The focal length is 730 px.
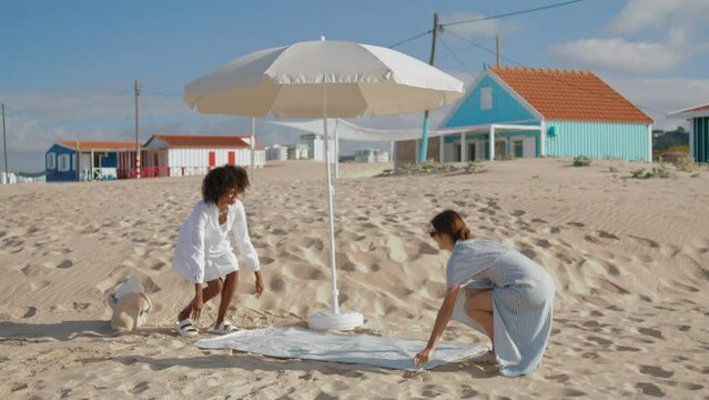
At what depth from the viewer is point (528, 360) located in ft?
14.1

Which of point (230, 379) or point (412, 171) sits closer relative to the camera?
point (230, 379)

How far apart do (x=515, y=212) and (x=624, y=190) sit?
291 centimetres

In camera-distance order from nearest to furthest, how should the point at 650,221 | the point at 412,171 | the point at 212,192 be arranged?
the point at 212,192 < the point at 650,221 < the point at 412,171

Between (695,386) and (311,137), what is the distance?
175ft

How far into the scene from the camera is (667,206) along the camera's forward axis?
9.42 metres

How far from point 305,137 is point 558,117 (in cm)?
3296

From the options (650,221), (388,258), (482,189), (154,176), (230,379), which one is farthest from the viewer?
(154,176)

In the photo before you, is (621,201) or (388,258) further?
(621,201)

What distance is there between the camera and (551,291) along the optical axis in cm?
434

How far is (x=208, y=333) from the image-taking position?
18.0 ft

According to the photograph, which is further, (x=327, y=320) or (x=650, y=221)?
(x=650, y=221)

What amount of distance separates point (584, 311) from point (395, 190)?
5.89m

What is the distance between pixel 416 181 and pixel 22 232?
7.42 m

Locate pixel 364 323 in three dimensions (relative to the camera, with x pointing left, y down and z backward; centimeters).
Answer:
(-8, 100, -588)

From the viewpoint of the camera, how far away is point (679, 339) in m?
5.26

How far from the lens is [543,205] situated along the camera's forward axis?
9.59 metres

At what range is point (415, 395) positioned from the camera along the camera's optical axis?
156 inches

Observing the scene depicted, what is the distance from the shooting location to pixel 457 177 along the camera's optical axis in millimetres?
15594

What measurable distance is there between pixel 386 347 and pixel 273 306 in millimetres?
1600

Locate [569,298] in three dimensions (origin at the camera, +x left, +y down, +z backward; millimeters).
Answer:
(-2012, 918, -6785)

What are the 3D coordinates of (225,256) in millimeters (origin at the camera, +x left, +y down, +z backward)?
(946, 412, -5336)

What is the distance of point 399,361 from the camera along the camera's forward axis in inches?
180
